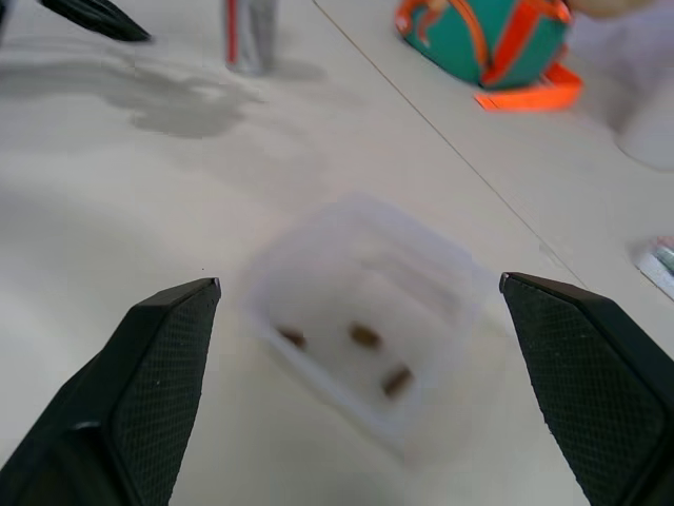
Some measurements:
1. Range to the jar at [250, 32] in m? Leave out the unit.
0.401
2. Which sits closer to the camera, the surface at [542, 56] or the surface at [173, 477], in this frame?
surface at [173, 477]
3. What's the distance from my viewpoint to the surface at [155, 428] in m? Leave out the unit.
0.065
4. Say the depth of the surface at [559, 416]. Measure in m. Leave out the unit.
0.077
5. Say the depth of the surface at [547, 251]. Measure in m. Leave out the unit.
0.314
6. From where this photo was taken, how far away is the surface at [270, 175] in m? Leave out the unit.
0.326
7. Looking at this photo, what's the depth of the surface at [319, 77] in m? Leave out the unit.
0.457
